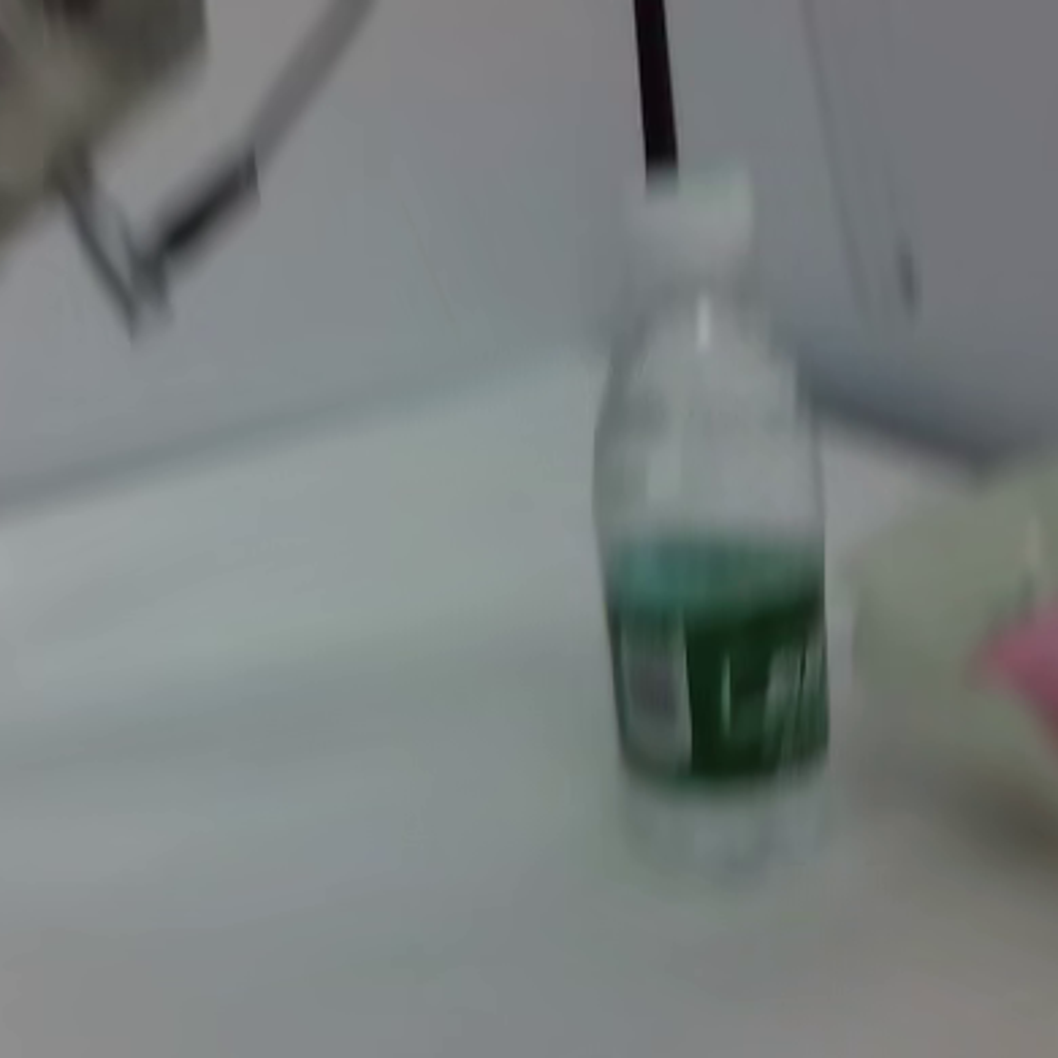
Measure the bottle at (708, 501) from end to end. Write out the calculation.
Real size: about 18.5 cm
Opposite edges: (689, 181), (732, 880)
Size in pixels = sqrt((732 - 689)^2 + (880 - 181)^2) = 700 px
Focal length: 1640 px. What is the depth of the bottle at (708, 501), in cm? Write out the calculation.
Distance = focal length * real size / size in pixels = 1640 * 18.5 / 700 = 43.3 cm
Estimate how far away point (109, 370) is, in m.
0.827
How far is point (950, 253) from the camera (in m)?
0.698
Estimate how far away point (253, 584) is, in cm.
69.9
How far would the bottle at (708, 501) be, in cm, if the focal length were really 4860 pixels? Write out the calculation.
Distance = focal length * real size / size in pixels = 4860 * 18.5 / 700 = 128.4 cm
